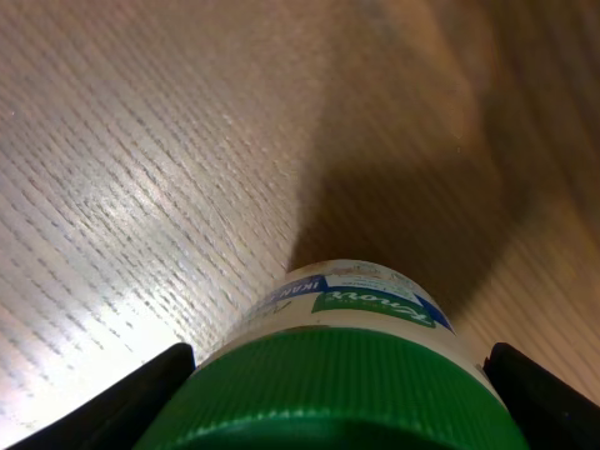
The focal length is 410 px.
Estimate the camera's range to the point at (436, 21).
approx. 12.6 cm
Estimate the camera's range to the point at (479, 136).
approx. 13.4 cm
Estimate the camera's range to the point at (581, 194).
approx. 13.7 cm
